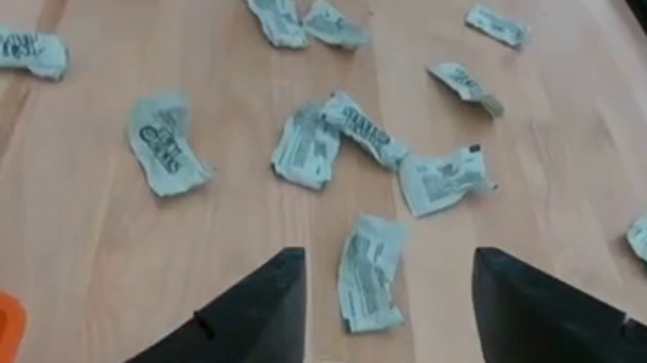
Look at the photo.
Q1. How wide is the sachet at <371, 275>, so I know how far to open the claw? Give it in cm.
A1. 2.7

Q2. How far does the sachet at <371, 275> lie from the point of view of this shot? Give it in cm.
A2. 25.8

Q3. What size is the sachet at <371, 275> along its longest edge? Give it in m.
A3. 0.054

